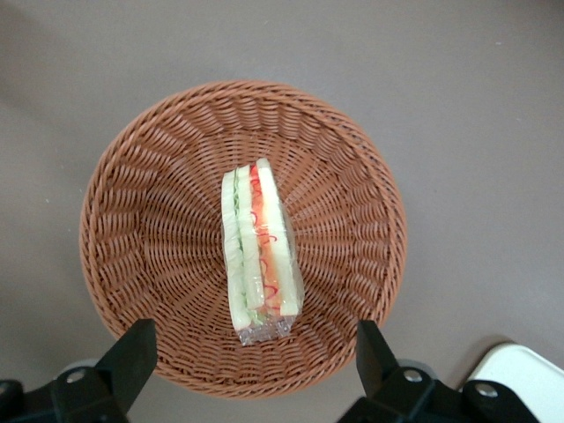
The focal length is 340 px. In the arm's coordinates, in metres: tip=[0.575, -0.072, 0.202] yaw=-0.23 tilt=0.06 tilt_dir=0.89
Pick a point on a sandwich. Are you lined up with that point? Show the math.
Sandwich: at (259, 250)
Where the gripper would land: (263, 275)
Error right in the image: about -0.004 m
Error up in the image: about 0.016 m
Image right, in the arm's axes = (cos(yaw), sin(yaw)) = (cos(-0.23), sin(-0.23)) = (0.974, -0.228)
Image up, in the arm's axes = (-sin(yaw), cos(yaw)) = (0.228, 0.974)
Move = error right * image right + error up * image up = -0.004 * (0.974, -0.228) + 0.016 * (0.228, 0.974) = (0.000, 0.016) m
New position = tip + move = (0.575, -0.072) + (0.000, 0.016) = (0.575, -0.056) m
Distance to move = sqrt(0.000^2 + 0.016^2) = 0.016 m
Lined up (within 0.02 m)? 0.016 < 0.02, so yes
